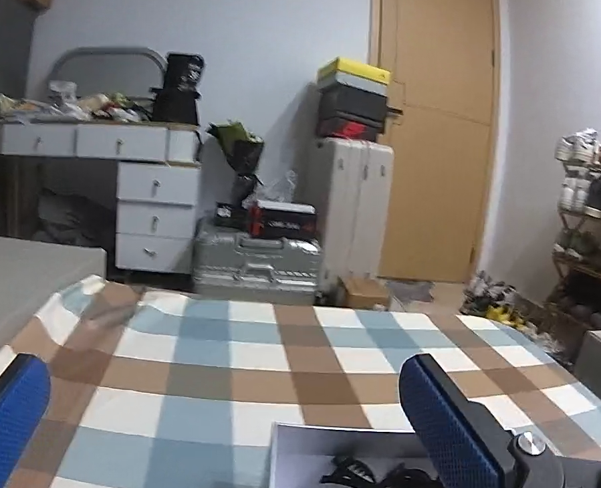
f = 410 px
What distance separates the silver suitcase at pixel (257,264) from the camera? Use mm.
1516 mm
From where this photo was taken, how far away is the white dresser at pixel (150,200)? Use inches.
64.0 in
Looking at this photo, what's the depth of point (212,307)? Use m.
0.573 m
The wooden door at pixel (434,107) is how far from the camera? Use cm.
225.3 cm
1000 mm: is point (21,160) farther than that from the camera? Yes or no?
Yes
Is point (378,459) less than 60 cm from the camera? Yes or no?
Yes
